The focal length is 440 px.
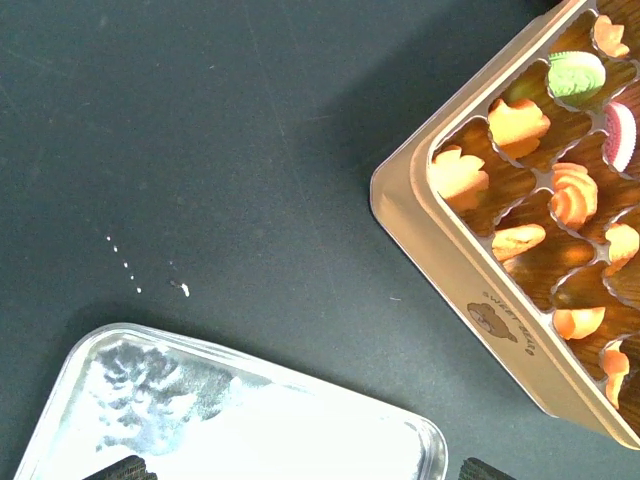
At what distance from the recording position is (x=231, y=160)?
208 mm

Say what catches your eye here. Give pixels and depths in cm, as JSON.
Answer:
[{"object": "silver lid", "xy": [226, 420], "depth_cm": 19.5}]

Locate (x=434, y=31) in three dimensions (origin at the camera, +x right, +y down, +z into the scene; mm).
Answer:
(64, -117, 247)

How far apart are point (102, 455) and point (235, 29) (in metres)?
0.21

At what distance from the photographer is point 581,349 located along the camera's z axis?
21.3 centimetres

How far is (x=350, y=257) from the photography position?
0.728 ft

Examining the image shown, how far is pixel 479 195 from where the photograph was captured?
211mm

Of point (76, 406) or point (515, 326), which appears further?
point (515, 326)

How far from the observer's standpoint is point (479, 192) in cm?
21.1

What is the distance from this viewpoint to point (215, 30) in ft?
0.69

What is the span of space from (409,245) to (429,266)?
14 millimetres

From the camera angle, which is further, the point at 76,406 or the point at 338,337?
the point at 338,337

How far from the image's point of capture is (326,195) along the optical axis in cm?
22.1

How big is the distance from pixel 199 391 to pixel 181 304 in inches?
1.57

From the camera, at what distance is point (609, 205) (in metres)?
0.22

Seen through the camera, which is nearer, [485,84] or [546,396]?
[485,84]

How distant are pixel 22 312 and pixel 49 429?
5.0cm

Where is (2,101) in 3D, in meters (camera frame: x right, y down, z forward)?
(-0.137, -0.060, 0.182)
